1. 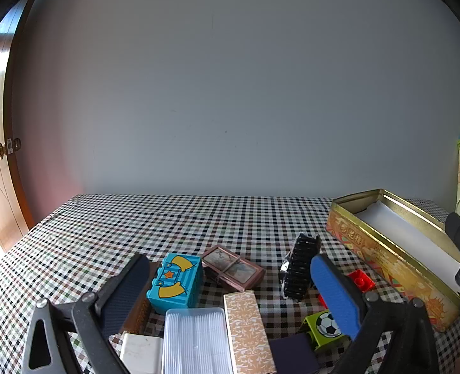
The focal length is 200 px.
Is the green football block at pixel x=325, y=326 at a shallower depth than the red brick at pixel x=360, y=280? Yes
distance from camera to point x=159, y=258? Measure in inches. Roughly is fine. ~9 inches
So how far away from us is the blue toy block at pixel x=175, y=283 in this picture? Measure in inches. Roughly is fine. ~6 inches
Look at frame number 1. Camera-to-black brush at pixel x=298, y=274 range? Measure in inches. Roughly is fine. ~7 inches
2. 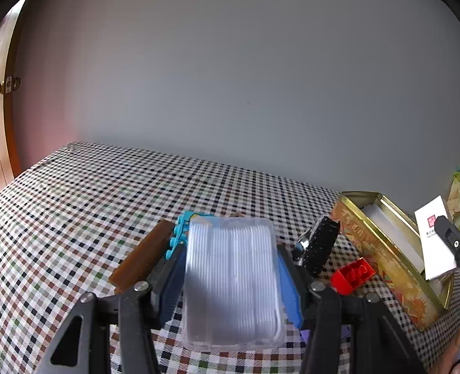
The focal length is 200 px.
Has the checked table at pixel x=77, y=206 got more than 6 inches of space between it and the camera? Yes
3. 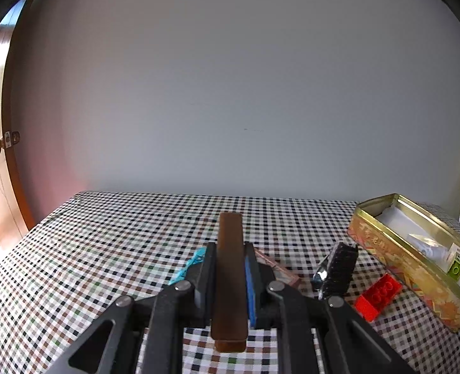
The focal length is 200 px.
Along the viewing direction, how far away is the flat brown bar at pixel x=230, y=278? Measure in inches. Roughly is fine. ~4 inches
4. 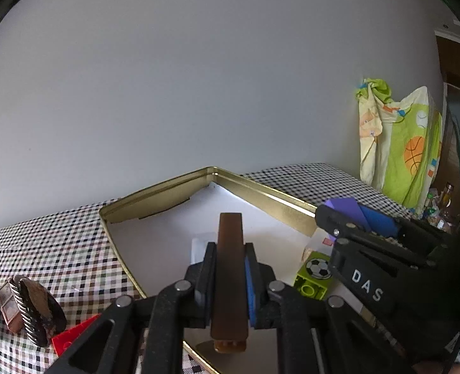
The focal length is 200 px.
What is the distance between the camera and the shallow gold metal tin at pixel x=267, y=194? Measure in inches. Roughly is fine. ~10 inches
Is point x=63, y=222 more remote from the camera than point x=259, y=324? Yes
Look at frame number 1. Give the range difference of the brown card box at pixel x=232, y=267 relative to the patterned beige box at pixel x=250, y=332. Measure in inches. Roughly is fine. ~4 inches
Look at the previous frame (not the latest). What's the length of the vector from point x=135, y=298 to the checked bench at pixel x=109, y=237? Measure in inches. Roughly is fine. ~5 inches
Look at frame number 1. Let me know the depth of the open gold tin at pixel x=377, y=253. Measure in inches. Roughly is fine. ~7 inches
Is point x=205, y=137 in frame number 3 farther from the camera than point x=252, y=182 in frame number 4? Yes
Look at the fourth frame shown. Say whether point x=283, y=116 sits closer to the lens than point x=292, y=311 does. No
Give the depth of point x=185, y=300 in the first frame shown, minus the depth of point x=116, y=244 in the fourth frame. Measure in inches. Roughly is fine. -2 inches
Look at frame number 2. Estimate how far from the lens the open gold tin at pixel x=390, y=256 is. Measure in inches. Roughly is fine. ~7 inches
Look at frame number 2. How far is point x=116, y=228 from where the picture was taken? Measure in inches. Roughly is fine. ~8 inches
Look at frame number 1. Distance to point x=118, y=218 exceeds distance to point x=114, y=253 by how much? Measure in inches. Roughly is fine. ~4 inches
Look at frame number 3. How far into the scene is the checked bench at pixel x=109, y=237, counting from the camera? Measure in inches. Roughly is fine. ~10 inches
